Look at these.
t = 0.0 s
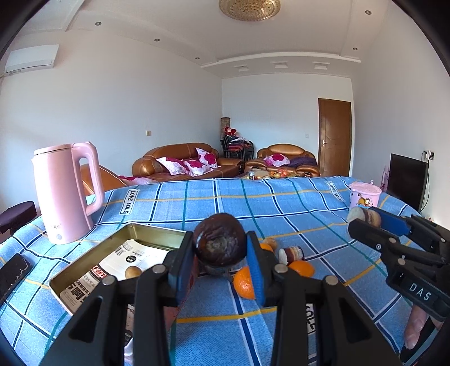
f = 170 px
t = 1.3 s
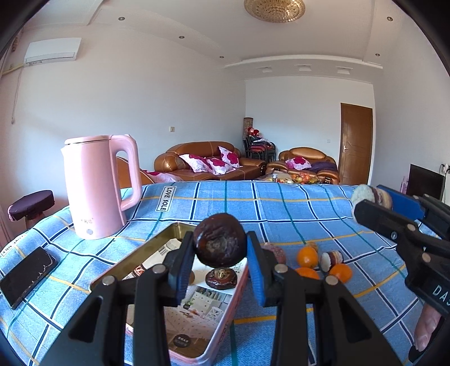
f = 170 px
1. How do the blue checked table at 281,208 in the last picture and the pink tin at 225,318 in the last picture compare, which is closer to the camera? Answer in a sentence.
Of the blue checked table at 281,208 in the last picture and the pink tin at 225,318 in the last picture, the one in front from the camera's view is the pink tin.
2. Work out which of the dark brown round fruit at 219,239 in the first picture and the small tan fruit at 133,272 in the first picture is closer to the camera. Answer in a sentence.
For the dark brown round fruit at 219,239 in the first picture versus the small tan fruit at 133,272 in the first picture, closer to the camera is the dark brown round fruit.
